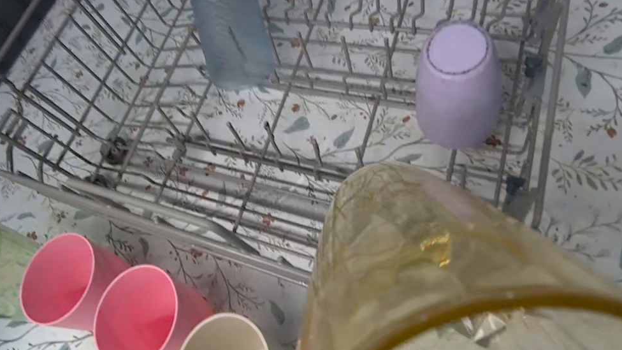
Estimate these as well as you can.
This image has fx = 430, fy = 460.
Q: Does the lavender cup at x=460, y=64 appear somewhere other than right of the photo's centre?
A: No
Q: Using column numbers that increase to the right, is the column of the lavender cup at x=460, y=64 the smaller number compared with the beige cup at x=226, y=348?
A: No
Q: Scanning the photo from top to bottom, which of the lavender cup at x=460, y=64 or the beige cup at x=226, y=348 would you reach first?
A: The lavender cup
